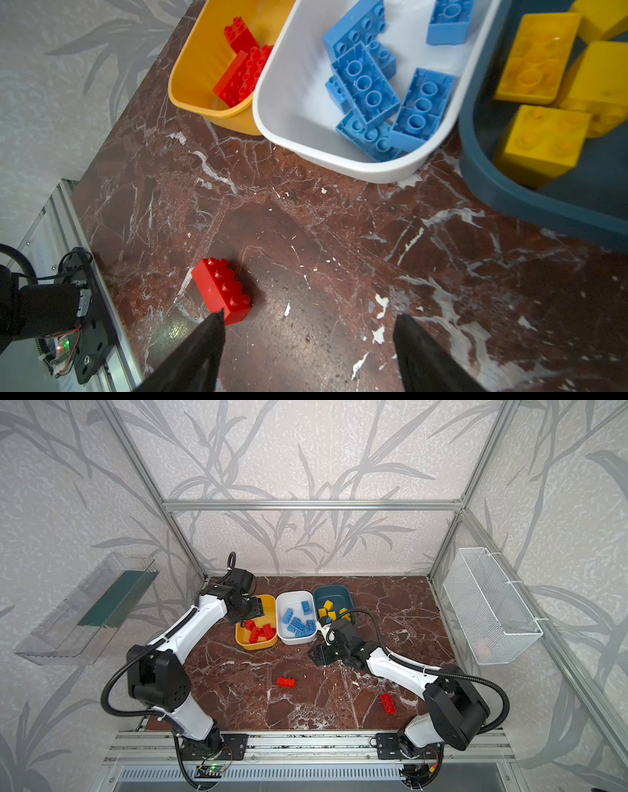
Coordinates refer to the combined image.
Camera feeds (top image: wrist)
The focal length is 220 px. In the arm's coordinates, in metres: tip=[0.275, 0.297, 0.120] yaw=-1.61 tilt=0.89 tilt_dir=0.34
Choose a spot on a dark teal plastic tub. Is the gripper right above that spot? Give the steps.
Dark teal plastic tub: pixel (492, 189)
Spot straight below the gripper: (357, 301)
Error right in the image: about 0.093 m
Error up in the image: about 0.060 m
Image right, in the arm's axes = (cos(yaw), sin(yaw)) = (cos(-1.61), sin(-1.61)) = (-0.039, -0.999)
Image up, in the arm's axes = (-sin(yaw), cos(yaw)) = (0.999, -0.039)
Move = error right * image right + error up * image up = 0.093 * (-0.039, -0.999) + 0.060 * (0.999, -0.039) = (0.056, -0.095) m
New position = tip + move = (0.275, 0.297) + (0.056, -0.095) = (0.331, 0.202) m
Length of the move = sqrt(0.056^2 + (-0.095)^2) = 0.110 m
Lined up (within 0.02 m)? 0.110 >= 0.02, so no
